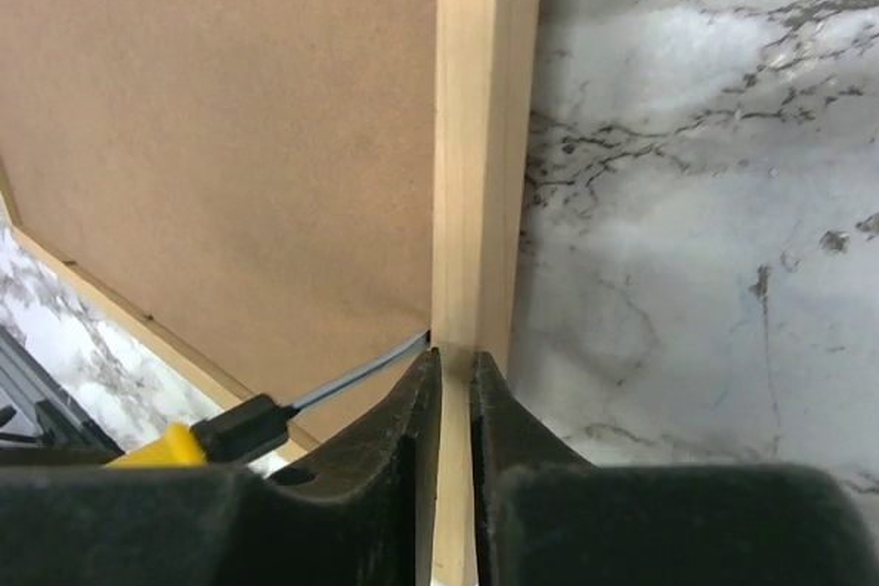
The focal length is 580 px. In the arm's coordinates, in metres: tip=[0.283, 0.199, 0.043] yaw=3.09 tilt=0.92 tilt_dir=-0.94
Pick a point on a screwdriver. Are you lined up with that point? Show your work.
Screwdriver: pixel (247, 431)
Going straight down, the gripper lands at: (520, 339)
Gap right in the picture ≈ -0.018 m
Gap up in the picture ≈ -0.006 m
Picture right, in the arm's axes = (cos(yaw), sin(yaw)) = (cos(3.09), sin(3.09)) = (-0.999, 0.052)
Picture up, in the arm's axes = (-sin(yaw), cos(yaw)) = (-0.052, -0.999)
Move = gap right × picture right + gap up × picture up = -0.018 × (-0.999, 0.052) + (-0.006) × (-0.052, -0.999) = (0.018, 0.005) m
Goal = tip + move = (0.283, 0.199) + (0.018, 0.005) = (0.301, 0.204) m
Length of the move = √(0.018² + 0.005²) = 0.019 m
Lined up (within 0.02 m)? 0.019 < 0.02, so yes
